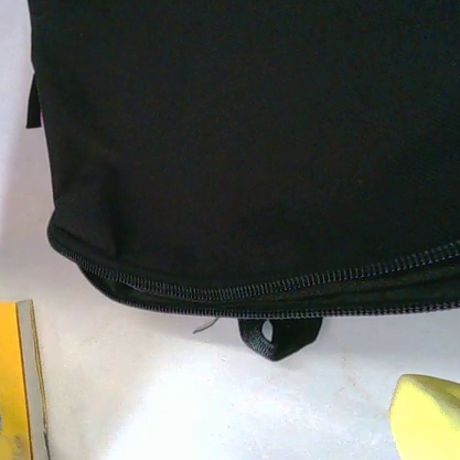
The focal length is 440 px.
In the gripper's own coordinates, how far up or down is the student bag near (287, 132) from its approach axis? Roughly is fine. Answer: up 3 cm
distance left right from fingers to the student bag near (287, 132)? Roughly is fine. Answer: right 5 cm
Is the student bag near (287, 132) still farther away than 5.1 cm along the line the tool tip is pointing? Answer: yes
